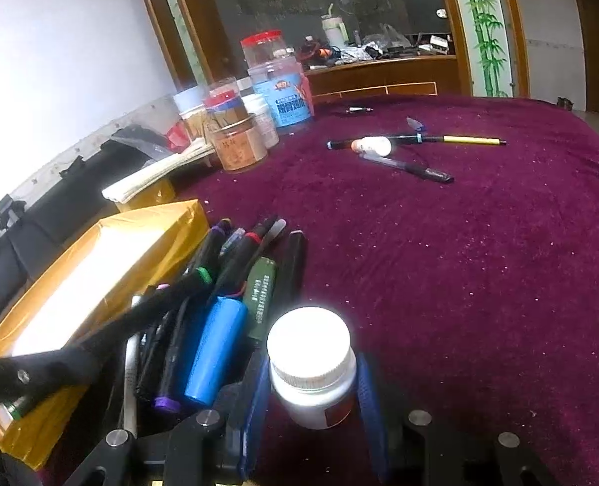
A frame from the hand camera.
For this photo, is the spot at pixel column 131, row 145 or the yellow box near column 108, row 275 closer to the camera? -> yellow box near column 108, row 275
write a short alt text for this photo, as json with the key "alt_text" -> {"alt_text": "a gripper around a small white bottle on a dark purple-red cloth, with pens and markers, jars and a yellow-sided box nearby"}
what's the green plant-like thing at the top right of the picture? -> it looks like a picture of green bamboo on a white panel.
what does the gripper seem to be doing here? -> it seems to be picking up or putting down a small white-capped bottle on a cluttered table.
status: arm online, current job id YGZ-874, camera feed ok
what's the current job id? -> YGZ-874
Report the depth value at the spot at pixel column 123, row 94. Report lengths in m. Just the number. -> 1.440
